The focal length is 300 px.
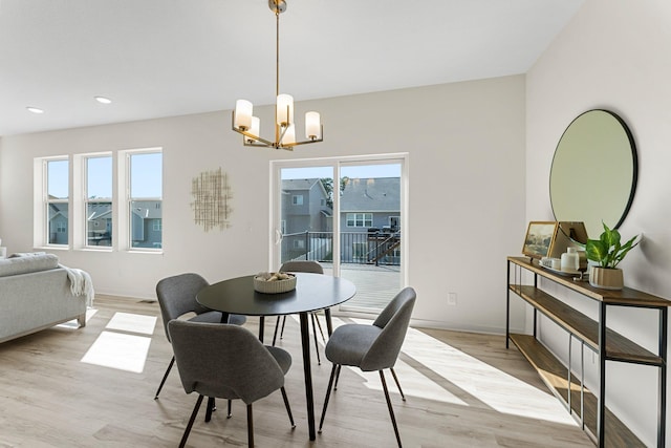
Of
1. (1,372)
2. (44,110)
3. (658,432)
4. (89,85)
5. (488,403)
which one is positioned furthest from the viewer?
(44,110)

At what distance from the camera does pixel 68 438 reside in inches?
68.4

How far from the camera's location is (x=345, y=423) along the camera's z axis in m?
1.85

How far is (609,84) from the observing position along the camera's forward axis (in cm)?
185

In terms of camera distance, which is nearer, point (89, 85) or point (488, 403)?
point (488, 403)

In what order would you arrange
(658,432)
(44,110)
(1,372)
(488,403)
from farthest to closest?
(44,110) > (1,372) > (488,403) > (658,432)

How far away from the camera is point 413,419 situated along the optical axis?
6.21 ft

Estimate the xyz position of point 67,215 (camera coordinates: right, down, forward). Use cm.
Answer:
(-462, -14, 526)

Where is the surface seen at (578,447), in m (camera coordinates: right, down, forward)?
(1.31, 1.21, 1.65)

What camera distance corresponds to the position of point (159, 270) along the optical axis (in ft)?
15.0

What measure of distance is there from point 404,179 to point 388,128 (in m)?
0.62

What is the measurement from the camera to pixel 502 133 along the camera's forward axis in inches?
125

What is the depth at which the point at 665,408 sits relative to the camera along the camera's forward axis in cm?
139

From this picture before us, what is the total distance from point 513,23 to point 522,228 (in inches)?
73.4

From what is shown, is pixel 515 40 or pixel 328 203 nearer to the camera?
pixel 515 40

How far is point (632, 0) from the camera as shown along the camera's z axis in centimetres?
164

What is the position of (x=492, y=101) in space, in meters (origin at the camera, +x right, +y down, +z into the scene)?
(1.65, -1.29, 3.21)

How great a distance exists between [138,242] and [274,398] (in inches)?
158

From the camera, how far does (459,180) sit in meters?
3.32

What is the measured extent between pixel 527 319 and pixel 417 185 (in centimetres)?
179

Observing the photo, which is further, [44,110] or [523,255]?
[44,110]

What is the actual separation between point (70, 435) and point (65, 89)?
3.63m

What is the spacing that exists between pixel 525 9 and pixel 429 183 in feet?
5.48
